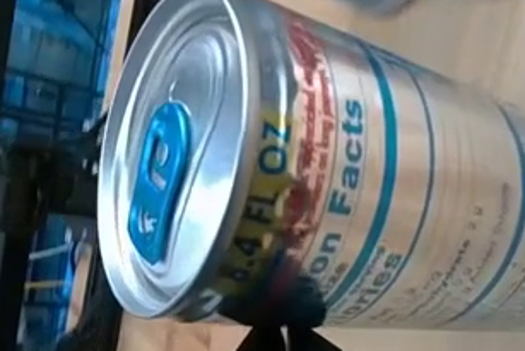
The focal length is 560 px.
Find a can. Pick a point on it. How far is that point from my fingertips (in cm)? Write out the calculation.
Where the fingertips would meet: at (297, 342), depth ≈ 10.9 cm
Can: at (332, 194), depth ≈ 8.9 cm
Forward = object depth - fingertip depth = 8.9 - 10.9 = -2.0 cm
Right of the fingertips ≈ 0.4 cm
Down from the fingertips ≈ -2.7 cm
Total distance = √(forward² + right² + down²) = √((-2.0)² + 0.4² + (-2.7)²) = 3.4 cm
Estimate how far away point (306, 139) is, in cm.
8.5
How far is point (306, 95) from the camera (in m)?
0.086
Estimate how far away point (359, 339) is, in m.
0.233
